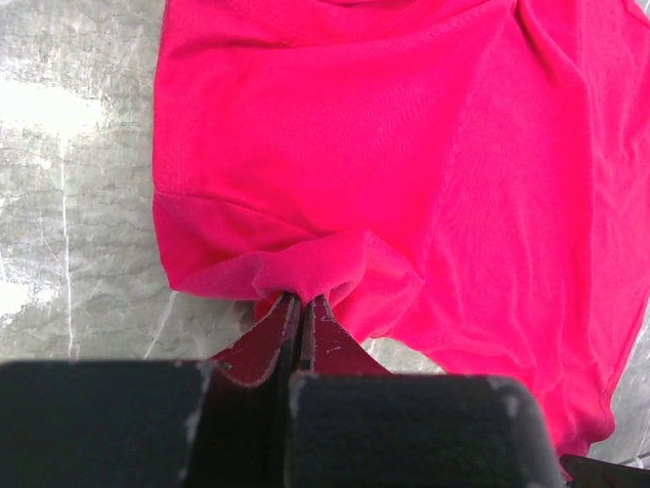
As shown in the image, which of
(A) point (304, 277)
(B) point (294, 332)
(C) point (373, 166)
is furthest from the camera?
(C) point (373, 166)

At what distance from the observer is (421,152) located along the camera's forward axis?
25.3cm

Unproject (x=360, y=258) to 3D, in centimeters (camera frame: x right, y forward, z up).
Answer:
(1.7, 18.9, -0.7)

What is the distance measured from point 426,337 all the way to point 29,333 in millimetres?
222

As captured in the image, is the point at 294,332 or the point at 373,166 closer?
the point at 294,332

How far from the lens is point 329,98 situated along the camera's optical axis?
0.712ft

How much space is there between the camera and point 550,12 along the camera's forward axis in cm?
29.5

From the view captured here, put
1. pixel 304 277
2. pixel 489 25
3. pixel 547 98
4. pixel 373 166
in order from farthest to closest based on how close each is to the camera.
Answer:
1. pixel 547 98
2. pixel 489 25
3. pixel 373 166
4. pixel 304 277

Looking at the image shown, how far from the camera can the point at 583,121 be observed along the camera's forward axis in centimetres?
31.5

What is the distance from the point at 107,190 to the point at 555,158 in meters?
0.33

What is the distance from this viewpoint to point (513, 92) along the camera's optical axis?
29.2 centimetres

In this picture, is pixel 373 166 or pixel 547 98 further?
pixel 547 98

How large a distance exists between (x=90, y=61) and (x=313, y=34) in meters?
0.11

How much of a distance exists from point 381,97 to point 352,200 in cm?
6.2

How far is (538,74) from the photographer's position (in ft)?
0.99

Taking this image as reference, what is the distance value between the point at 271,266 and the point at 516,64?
24.5cm

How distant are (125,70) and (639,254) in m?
0.52

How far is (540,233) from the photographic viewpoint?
33.7cm

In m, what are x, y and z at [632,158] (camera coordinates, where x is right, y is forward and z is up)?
(0.304, 0.395, 0.085)

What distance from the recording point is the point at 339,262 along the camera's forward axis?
17.9 centimetres

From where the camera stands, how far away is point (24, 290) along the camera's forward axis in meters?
0.17

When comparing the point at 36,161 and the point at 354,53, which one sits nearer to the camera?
the point at 36,161

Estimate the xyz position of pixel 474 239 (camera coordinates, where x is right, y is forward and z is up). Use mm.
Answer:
(110, 295, 3)
